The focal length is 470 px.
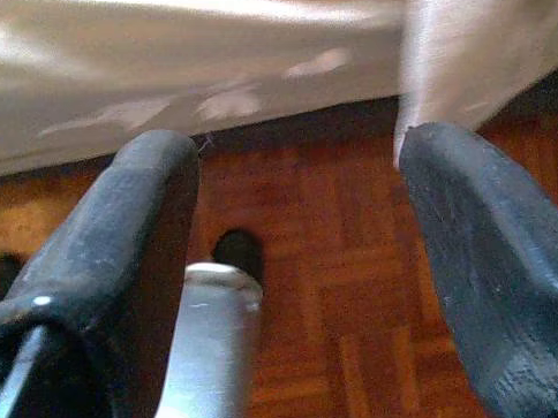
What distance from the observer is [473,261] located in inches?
2.72

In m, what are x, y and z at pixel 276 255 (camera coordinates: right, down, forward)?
(-0.005, 0.070, 0.716)

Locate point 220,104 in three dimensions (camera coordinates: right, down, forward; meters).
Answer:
(-0.043, -0.077, 0.336)

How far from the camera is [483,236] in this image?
0.066 metres

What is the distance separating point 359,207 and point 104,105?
0.469 metres

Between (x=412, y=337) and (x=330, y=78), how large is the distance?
21.12 inches

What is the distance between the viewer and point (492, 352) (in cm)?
6.5

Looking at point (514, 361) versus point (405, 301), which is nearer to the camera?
point (514, 361)

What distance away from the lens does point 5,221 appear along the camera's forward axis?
2.218 ft

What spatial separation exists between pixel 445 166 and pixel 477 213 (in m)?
0.013

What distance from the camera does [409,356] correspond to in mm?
730

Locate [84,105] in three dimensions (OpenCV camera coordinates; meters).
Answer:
(-0.126, -0.067, 0.299)

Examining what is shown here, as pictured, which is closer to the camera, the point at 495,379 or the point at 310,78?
the point at 495,379

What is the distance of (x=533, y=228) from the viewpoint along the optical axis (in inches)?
2.34

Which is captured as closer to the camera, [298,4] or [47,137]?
[298,4]

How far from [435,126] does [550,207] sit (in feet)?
0.103

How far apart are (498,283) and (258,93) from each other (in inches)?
11.14

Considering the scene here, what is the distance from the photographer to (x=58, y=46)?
0.819 ft

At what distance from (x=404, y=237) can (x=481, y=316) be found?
0.664m

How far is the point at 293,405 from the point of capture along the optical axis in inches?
29.19

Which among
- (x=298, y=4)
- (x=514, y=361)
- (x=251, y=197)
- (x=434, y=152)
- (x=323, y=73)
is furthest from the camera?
(x=251, y=197)

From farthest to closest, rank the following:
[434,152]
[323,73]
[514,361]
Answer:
[323,73] → [434,152] → [514,361]

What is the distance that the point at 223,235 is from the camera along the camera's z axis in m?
0.713
